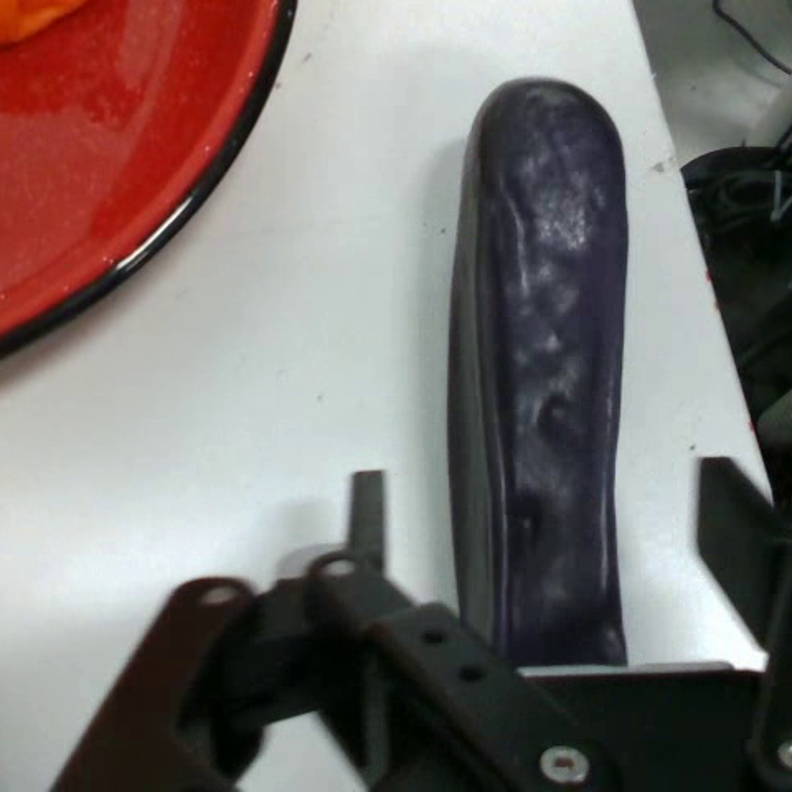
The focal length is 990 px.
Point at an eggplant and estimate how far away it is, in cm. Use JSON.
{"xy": [545, 414], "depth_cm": 21.0}
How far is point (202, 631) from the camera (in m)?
0.13
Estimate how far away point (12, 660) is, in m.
0.22
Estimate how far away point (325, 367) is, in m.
0.25
